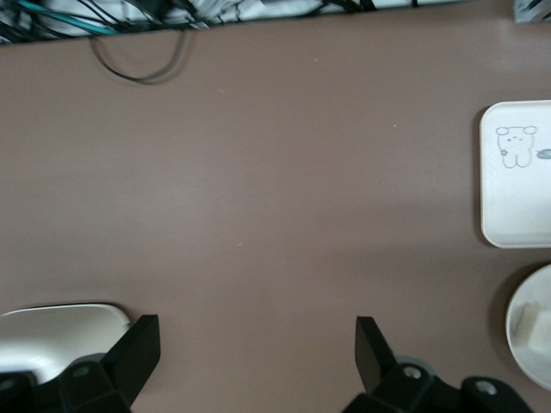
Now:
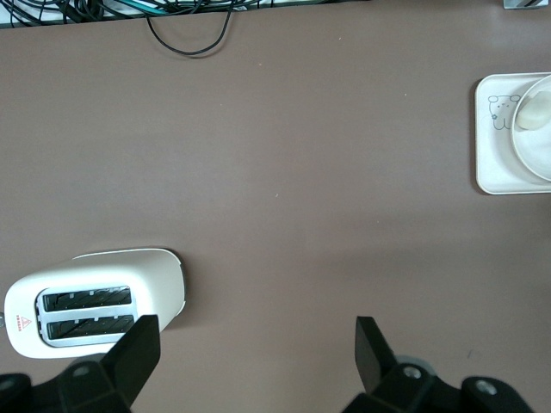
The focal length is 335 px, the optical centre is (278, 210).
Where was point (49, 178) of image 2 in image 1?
out of view
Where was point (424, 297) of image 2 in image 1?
hidden
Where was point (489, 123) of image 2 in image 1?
[497, 160]
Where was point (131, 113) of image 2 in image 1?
[74, 147]
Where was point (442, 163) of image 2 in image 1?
[439, 207]
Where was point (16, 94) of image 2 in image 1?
out of view
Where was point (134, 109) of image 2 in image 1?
[78, 143]
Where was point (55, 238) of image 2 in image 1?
out of view
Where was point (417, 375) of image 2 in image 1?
on the gripper
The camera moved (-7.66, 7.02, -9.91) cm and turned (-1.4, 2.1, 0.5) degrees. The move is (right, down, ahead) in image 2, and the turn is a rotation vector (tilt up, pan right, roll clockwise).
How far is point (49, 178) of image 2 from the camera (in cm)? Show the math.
Match in image 1: out of view, so can't triangulate
Depth by eye: about 62.6 cm
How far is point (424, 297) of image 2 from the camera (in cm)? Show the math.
Match in image 1: hidden, so can't triangulate
Depth by eye: about 63.3 cm
